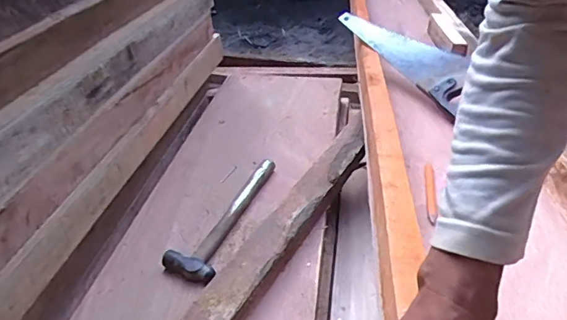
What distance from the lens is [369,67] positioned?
92.8 cm

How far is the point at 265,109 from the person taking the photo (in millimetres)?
1043

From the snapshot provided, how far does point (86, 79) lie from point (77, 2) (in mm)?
109

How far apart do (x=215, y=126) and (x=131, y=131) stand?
249mm

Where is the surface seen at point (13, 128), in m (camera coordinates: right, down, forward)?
(-0.308, -0.036, 0.522)

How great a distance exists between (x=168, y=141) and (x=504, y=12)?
2.512 feet

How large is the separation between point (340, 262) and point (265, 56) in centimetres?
134.1

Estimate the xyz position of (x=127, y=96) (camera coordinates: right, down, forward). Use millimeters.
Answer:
(-260, -105, 760)

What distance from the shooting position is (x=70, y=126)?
0.619m

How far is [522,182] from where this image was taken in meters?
0.307

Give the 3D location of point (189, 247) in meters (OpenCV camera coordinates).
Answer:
(-0.143, 0.133, 0.695)

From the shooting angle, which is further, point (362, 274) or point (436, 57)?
point (436, 57)

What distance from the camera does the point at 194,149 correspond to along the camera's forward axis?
2.990 ft

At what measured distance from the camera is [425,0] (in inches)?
62.98

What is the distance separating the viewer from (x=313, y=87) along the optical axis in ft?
3.738

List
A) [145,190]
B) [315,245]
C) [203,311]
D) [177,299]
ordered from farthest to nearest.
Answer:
[145,190] > [315,245] > [177,299] > [203,311]

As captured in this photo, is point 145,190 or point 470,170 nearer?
point 470,170

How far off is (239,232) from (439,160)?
0.342 meters

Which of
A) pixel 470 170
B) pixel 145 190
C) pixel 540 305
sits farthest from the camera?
pixel 145 190

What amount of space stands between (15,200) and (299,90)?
0.720 metres

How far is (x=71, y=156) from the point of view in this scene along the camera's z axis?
0.621 meters

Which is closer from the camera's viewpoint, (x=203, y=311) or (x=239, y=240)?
(x=203, y=311)

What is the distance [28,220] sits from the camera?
0.542 m
